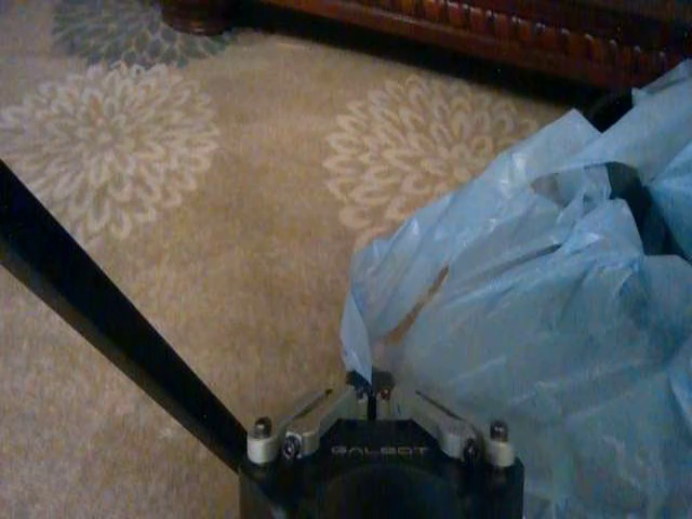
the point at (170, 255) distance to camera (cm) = 44
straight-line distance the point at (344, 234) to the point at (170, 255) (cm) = 22
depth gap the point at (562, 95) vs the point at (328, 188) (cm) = 19
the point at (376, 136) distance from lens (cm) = 60
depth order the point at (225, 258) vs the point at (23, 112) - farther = point at (23, 112)
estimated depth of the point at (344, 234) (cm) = 49
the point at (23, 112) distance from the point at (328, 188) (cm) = 48
